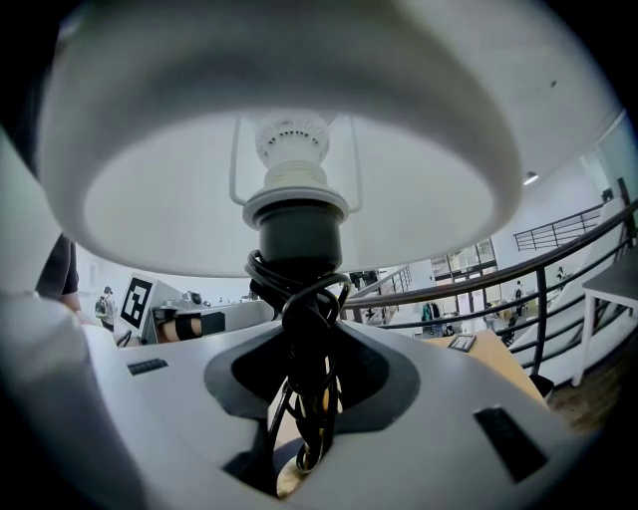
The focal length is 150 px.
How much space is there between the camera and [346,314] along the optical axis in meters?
1.338

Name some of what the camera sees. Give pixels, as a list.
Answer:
- black power cord [304, 329]

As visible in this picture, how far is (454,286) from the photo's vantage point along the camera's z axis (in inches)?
29.86
